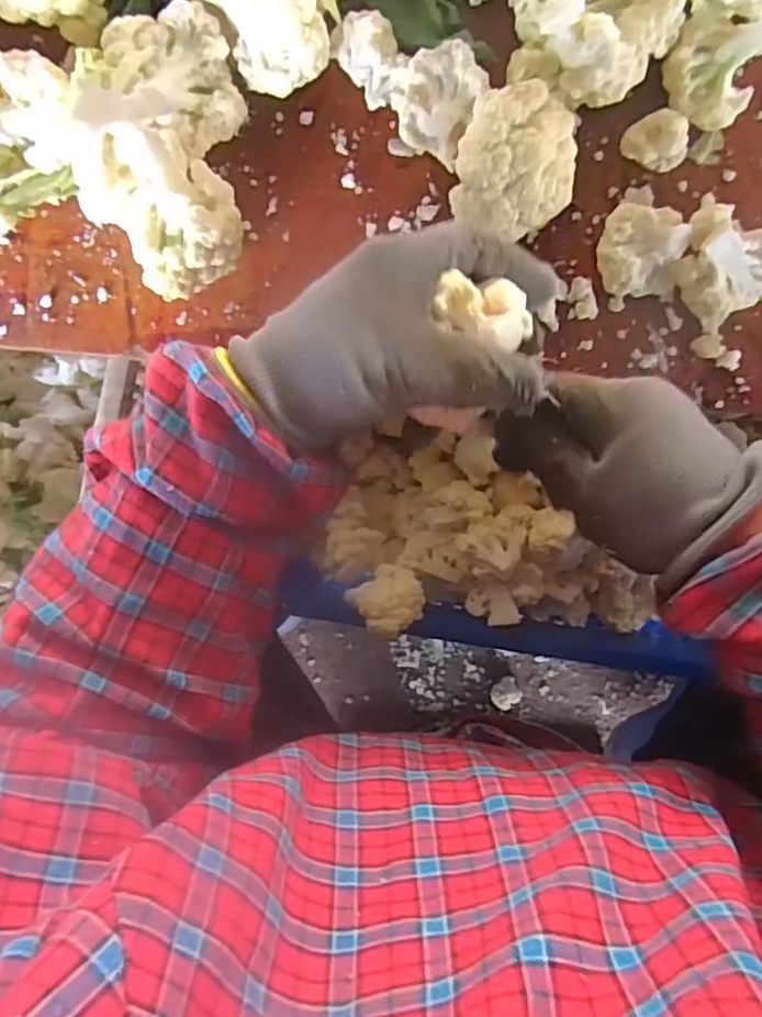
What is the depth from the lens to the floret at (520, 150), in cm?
36.4
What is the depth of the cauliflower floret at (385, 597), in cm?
48.5
